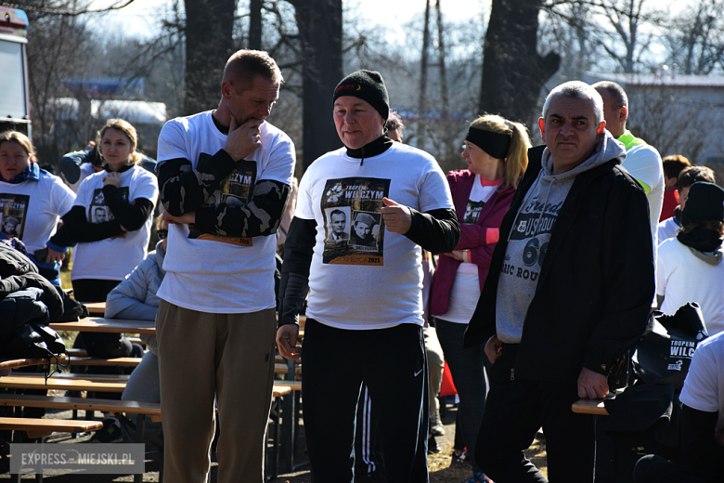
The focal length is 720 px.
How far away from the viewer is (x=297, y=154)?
16594 millimetres

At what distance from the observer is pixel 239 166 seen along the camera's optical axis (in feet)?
9.86

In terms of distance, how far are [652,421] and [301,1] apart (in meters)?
12.1

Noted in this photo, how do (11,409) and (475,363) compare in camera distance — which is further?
(11,409)

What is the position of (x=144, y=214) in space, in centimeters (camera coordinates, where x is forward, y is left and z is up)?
(518, 157, 20)

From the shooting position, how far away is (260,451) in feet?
9.86

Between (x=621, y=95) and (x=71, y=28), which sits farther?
(x=71, y=28)

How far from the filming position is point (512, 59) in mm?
13312

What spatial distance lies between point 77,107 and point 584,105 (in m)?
15.3

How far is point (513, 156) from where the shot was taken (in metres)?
4.25

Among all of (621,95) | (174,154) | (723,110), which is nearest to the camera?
(174,154)

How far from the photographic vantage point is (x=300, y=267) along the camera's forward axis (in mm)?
3234

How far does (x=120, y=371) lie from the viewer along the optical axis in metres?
5.36

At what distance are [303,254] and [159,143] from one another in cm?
78

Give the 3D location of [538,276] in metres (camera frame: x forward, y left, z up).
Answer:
(2.82, -0.69, -0.14)

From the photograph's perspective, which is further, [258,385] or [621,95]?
[621,95]

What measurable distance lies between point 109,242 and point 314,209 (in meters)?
2.75

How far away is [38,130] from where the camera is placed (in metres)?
14.7

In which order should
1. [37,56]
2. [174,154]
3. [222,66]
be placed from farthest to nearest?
[37,56] > [222,66] > [174,154]

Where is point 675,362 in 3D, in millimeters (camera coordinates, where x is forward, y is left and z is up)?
(3139, -1364, -527)

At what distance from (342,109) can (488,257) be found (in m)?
1.54

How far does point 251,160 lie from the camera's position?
3029 millimetres

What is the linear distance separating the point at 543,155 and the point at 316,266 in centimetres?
107
